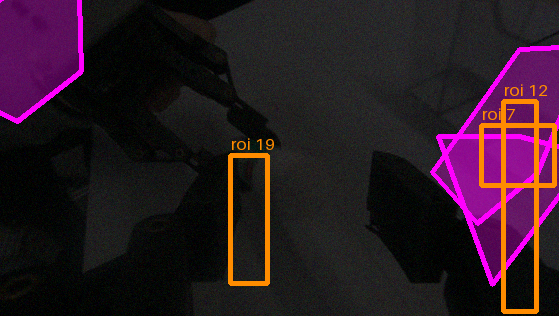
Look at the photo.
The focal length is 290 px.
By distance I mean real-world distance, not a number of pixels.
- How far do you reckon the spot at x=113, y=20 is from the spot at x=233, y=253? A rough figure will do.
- roughly 16cm
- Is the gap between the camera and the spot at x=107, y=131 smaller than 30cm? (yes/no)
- yes
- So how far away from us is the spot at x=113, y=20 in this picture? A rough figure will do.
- roughly 14cm
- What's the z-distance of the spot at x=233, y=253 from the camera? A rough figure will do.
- roughly 20cm
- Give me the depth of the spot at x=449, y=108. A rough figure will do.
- roughly 23cm
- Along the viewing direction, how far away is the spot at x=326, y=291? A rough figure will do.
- roughly 17cm
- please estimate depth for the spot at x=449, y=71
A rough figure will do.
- roughly 20cm
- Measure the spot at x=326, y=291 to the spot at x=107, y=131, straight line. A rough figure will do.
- roughly 16cm
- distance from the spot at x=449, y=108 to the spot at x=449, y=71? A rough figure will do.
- roughly 4cm
